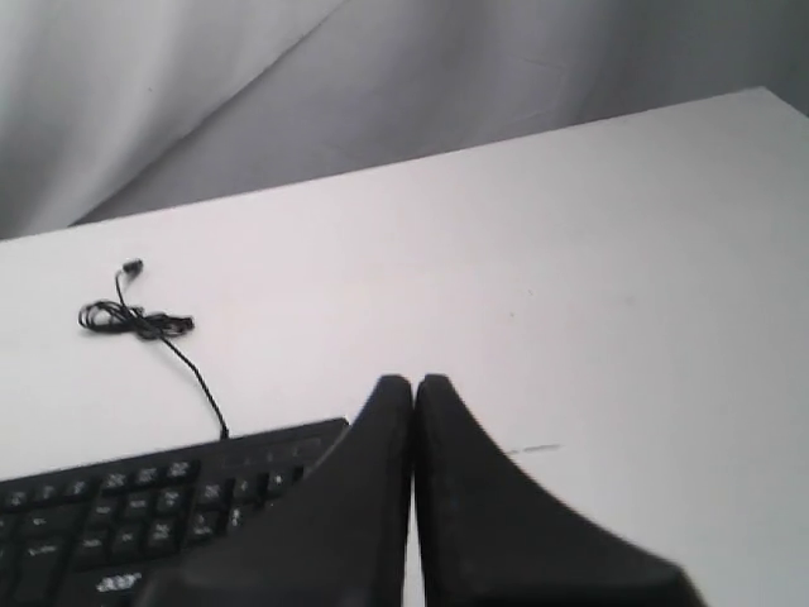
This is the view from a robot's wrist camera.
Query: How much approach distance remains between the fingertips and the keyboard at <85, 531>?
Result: ~0.168 m
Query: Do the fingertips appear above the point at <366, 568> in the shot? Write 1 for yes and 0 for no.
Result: 1
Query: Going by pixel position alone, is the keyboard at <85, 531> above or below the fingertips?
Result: below
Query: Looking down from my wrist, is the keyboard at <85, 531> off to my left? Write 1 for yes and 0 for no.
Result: 1
